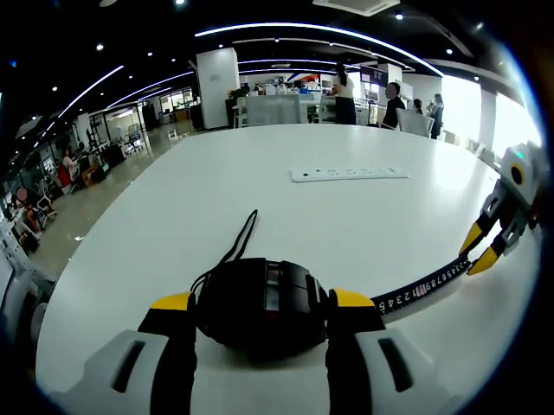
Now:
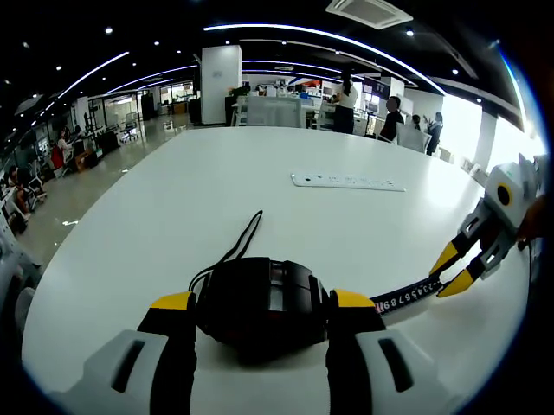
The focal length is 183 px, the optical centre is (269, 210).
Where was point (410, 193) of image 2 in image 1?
[415, 179]
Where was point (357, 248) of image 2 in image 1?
[359, 241]
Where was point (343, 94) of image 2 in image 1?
[340, 85]
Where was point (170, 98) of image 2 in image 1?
[171, 107]
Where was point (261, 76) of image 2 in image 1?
[259, 76]
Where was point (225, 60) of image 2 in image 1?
[221, 63]
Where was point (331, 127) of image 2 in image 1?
[334, 120]
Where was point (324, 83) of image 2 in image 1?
[322, 76]
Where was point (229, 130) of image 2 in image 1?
[229, 133]
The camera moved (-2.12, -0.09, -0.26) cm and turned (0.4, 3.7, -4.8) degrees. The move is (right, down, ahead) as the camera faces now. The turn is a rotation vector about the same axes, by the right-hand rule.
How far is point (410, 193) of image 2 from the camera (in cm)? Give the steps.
Match in image 1: (415, 179)
Lens distortion: too large to triangulate
Estimated depth ≈ 36.9 cm
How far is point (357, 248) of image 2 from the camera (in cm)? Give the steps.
Match in image 1: (359, 241)
Lens distortion: too large to triangulate
Estimated depth ≈ 22.0 cm
